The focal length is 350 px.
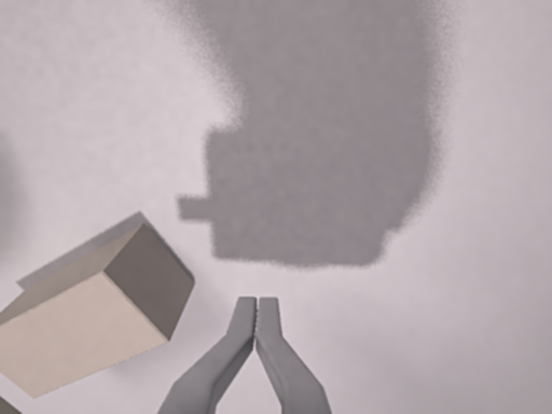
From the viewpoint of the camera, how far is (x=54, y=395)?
0.853 ft

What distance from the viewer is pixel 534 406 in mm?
227

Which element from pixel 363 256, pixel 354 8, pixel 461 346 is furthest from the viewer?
pixel 461 346

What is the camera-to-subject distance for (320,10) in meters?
0.138

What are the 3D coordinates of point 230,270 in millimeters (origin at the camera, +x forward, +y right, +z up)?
(197, -26, -36)

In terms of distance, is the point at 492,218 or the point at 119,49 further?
the point at 492,218

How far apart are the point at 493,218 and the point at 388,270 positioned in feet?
0.186

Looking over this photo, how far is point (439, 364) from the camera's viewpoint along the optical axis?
217mm

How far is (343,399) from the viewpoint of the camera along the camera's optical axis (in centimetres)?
23.8

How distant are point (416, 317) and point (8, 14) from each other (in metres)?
0.249

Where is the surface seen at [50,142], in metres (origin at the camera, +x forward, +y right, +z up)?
(0.171, -0.111, 0.031)

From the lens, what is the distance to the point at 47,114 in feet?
0.541

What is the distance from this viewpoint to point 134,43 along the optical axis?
0.486ft

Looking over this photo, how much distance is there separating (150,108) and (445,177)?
0.141 meters

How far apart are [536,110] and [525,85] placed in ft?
0.041

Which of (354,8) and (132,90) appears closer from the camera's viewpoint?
(354,8)

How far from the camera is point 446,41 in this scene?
13.9 cm
